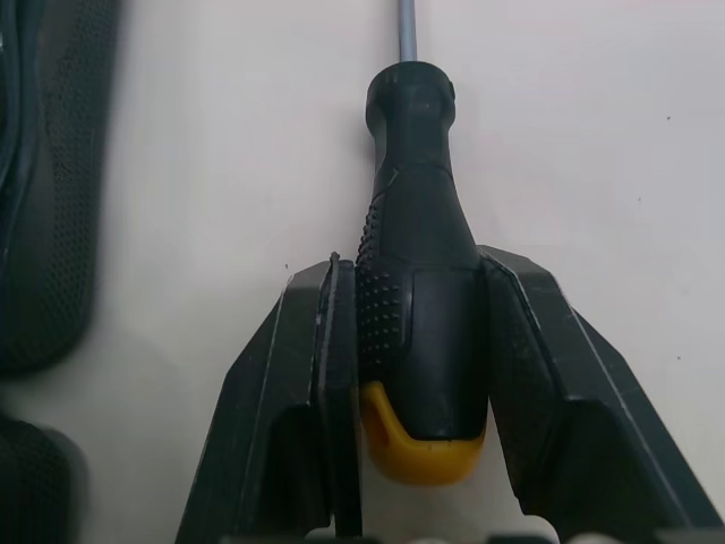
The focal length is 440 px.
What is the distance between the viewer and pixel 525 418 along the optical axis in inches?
2.56

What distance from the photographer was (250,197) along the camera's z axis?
10.9 centimetres

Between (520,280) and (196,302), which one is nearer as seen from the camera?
(520,280)

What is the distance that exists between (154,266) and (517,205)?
0.290 feet

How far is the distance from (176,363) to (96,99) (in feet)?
0.219

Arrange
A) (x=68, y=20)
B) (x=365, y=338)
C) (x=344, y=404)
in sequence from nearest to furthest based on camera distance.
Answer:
(x=344, y=404) < (x=365, y=338) < (x=68, y=20)

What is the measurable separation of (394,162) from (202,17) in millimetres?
80

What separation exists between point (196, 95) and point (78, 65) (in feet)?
0.087

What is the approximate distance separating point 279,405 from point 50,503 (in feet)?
0.179

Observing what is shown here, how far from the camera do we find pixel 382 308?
7.9 centimetres

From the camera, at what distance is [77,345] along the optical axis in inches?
3.68

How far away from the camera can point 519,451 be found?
67 mm

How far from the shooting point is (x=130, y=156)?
0.110 m

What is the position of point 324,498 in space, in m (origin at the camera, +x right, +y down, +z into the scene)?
(-0.005, 0.032, 0.064)

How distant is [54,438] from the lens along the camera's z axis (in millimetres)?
87

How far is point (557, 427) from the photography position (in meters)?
0.058

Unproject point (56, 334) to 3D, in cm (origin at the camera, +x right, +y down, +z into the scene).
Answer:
(-5.9, 1.2, 8.6)

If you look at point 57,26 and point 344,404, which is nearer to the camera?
point 344,404

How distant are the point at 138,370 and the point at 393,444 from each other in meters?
0.055

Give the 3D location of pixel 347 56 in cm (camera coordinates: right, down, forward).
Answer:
(-0.4, -5.9, 11.9)

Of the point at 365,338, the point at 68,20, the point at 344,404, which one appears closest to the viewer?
the point at 344,404

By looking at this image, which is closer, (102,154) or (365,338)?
(365,338)

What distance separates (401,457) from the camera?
7.3cm
